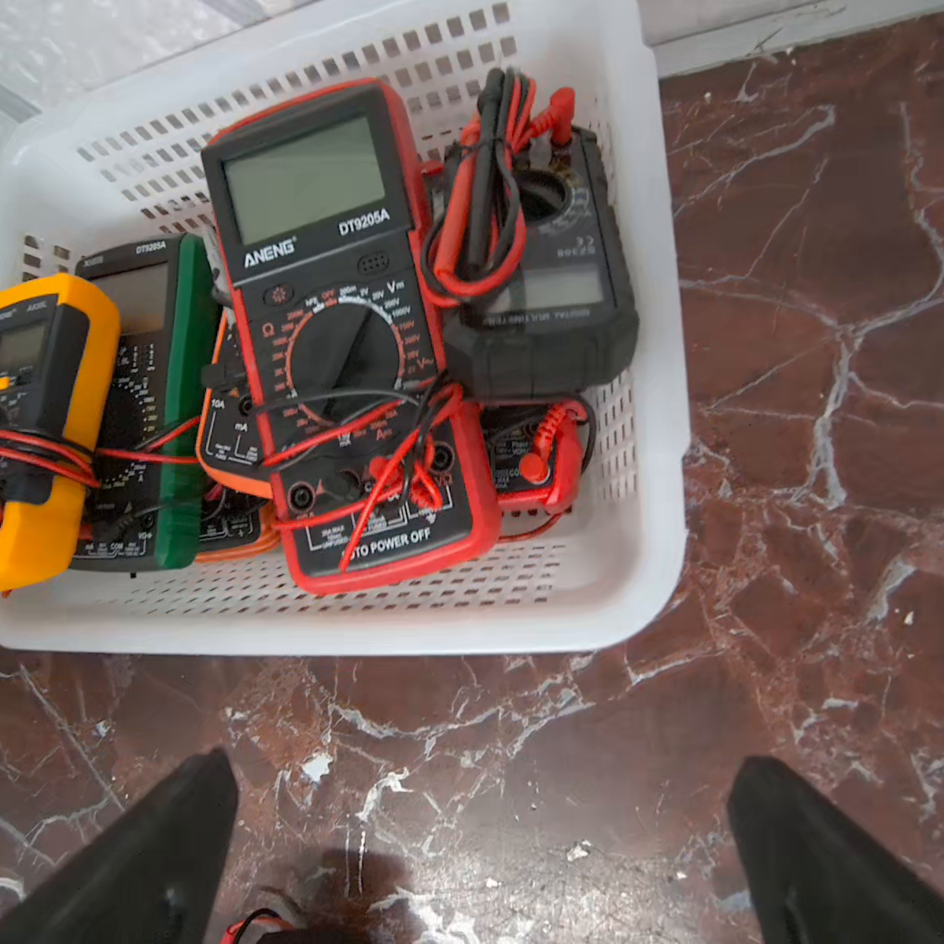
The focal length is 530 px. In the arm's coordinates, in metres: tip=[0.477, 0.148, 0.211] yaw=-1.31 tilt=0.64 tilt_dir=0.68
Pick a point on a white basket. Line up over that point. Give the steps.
White basket: pixel (313, 631)
Where the gripper would land: (563, 661)
Error right in the picture: about -0.101 m
Error up in the picture: about 0.005 m
Picture right, in the arm's axes = (cos(yaw), sin(yaw)) = (cos(-1.31), sin(-1.31)) = (0.258, -0.966)
Picture up, in the arm's axes = (-sin(yaw), cos(yaw)) = (0.966, 0.258)
Move = error right * picture right + error up * picture up = -0.101 * (0.258, -0.966) + 0.005 * (0.966, 0.258) = (-0.021, 0.099) m
Goal = tip + move = (0.477, 0.148) + (-0.021, 0.099) = (0.456, 0.247) m
Distance to move = sqrt((-0.021)^2 + 0.099^2) = 0.101 m
Already lined up (within 0.02 m)? 0.101 >= 0.02, so no
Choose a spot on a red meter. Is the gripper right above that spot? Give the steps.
Red meter: pixel (346, 327)
Where the gripper would land: (563, 661)
Error right in the picture: about -0.081 m
Error up in the picture: about 0.117 m
Picture right, in the arm's axes = (cos(yaw), sin(yaw)) = (cos(-1.31), sin(-1.31)) = (0.258, -0.966)
Picture up, in the arm's axes = (-sin(yaw), cos(yaw)) = (0.966, 0.258)
Move = error right * picture right + error up * picture up = -0.081 * (0.258, -0.966) + 0.117 * (0.966, 0.258) = (0.092, 0.108) m
Goal = tip + move = (0.477, 0.148) + (0.092, 0.108) = (0.569, 0.256) m
Distance to move = sqrt(0.092^2 + 0.108^2) = 0.142 m
Lined up (within 0.02 m)? 0.142 >= 0.02, so no
